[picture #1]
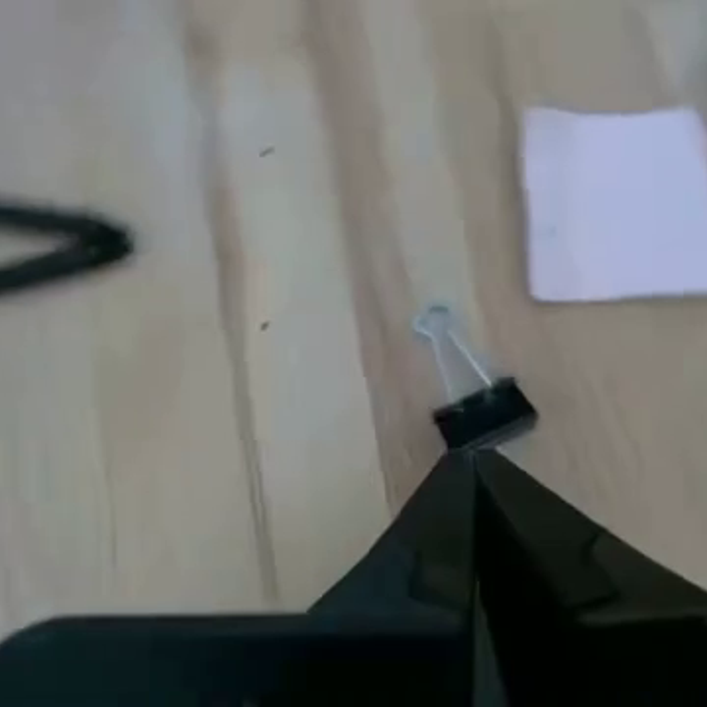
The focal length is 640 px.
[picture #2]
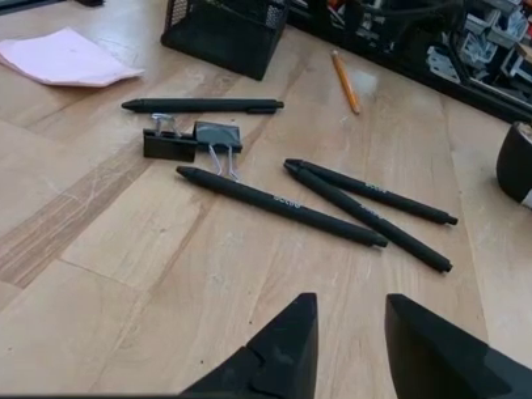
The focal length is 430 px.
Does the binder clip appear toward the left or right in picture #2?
left
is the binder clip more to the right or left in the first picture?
right
